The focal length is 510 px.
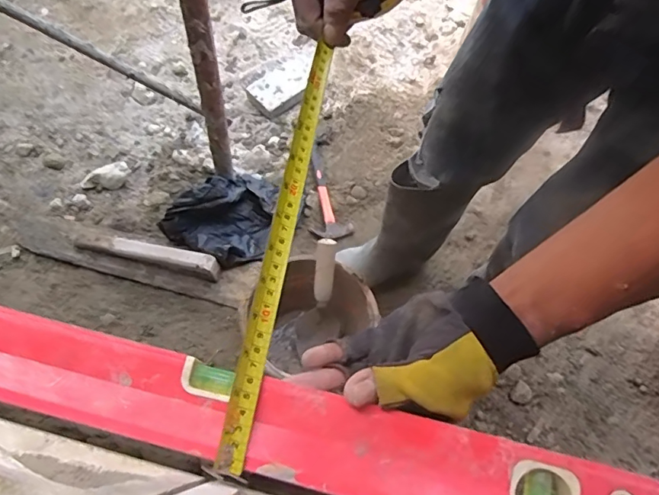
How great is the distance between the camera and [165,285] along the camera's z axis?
105.9 cm

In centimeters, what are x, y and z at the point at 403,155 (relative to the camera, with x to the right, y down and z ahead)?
(18.3, -23.2, 127.7)

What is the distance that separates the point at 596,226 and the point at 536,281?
0.053 m

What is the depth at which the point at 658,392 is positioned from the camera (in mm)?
1083

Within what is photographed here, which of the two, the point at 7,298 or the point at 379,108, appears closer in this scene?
the point at 7,298

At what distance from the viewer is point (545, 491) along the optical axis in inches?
13.15

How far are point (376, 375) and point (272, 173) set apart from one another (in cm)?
91.9

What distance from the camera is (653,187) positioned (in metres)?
0.335

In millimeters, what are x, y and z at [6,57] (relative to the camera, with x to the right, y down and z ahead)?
(-902, -530, 1336)

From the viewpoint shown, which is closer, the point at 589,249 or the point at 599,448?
the point at 589,249

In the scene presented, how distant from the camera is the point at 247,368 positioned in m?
0.332

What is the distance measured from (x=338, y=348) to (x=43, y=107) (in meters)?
1.239

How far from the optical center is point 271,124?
1276mm

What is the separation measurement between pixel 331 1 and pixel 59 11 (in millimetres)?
1362

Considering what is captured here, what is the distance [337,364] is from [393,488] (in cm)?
9.1

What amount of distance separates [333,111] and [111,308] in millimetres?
726

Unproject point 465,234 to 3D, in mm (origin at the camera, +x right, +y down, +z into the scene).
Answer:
(318, -33, 1219)

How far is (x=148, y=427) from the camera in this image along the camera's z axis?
12.85 inches

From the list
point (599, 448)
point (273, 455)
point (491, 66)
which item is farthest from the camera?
point (599, 448)

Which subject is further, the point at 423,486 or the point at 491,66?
the point at 491,66

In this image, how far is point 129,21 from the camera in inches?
55.83

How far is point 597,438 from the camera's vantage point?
1.022m

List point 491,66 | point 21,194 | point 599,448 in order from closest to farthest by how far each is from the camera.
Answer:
point 491,66
point 599,448
point 21,194
